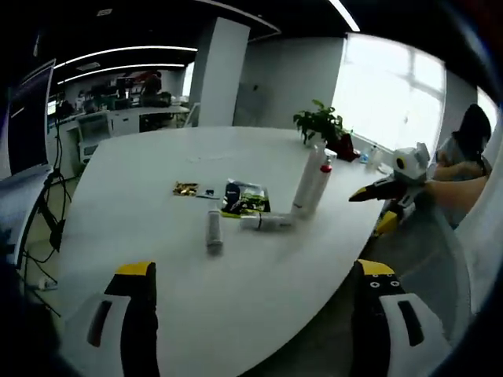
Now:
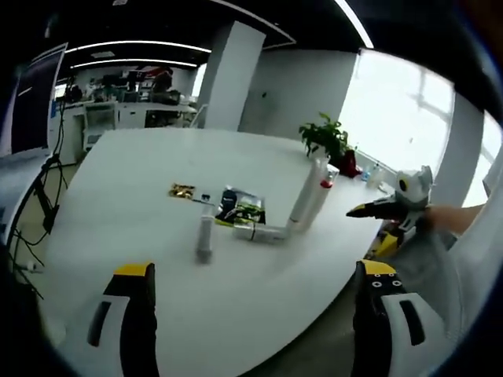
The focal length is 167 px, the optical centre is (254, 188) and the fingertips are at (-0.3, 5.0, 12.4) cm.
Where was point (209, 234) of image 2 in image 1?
[217, 227]
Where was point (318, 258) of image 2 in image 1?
[324, 241]
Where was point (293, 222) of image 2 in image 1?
[298, 208]
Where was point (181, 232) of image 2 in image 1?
[190, 229]
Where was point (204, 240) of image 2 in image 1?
[214, 233]
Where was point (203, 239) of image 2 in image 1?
[212, 232]
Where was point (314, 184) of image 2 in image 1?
[314, 169]
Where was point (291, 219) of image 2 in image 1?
[295, 205]
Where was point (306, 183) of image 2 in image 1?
[306, 169]
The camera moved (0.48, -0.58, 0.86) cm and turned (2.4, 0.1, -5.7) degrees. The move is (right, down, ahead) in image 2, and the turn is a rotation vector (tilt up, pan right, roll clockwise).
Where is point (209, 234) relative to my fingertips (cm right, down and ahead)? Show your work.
Match in image 1: (217, 227)
Lens distortion: small
Corrected for the turn = (217, 227) rotated by (-2.4, -0.1, 5.7) degrees = (212, 231)
Disparity in x = 212 - 209 = 3 px, too small to triangulate
Depth ≈ 27.8 cm
Right of the camera ≈ -8.1 cm
Down from the camera ≈ 8.0 cm
Offset = (right, down, depth) - fingertips = (-8.1, 8.0, 27.8) - (-0.3, 5.0, 12.4) = (-7.8, 3.0, 15.4) cm
Would closing now pinch that exact spot? no
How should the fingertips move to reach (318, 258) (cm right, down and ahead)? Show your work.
Match in image 1: (324, 241)
Lens distortion: too large to triangulate
Depth ≈ 32.5 cm
Right of the camera ≈ 14.0 cm
Down from the camera ≈ 15.4 cm
Offset = (right, down, depth) - fingertips = (14.0, 15.4, 32.5) - (-0.3, 5.0, 12.4) = (14.3, 10.4, 20.1) cm
Would closing now pinch that exact spot? no
